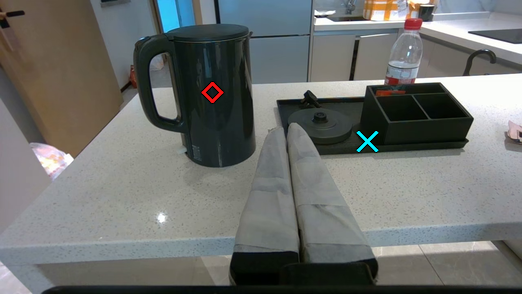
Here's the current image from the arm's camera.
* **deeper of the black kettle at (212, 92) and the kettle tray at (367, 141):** The kettle tray.
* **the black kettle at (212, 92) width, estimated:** 0.179 m.
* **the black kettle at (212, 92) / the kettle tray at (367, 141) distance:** 0.330 m.
